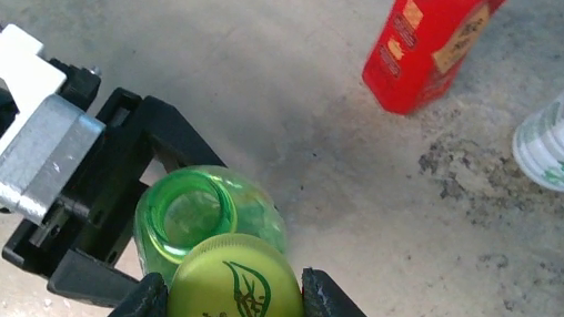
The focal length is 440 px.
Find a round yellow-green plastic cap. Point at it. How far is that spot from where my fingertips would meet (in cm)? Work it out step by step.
Where the fingertips would meet: pixel (235, 294), depth ≈ 9.6 cm
Round yellow-green plastic cap: pixel (234, 306), depth ≈ 9.0 cm
Ahead = object depth − fingertip depth = 9.0 − 9.6 = -0.6 cm
Right of the fingertips ≈ 0.0 cm
Down from the fingertips ≈ 0.1 cm
Distance = √(ahead² + right² + down²) = √((-0.6)² + 0.0² + 0.1²) = 0.6 cm
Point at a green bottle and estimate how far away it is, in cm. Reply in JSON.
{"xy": [195, 204], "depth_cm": 14.9}
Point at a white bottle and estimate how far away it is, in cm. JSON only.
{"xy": [547, 142], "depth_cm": 30.5}
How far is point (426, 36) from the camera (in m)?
0.274
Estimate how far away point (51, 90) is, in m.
0.162
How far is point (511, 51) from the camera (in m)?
0.386
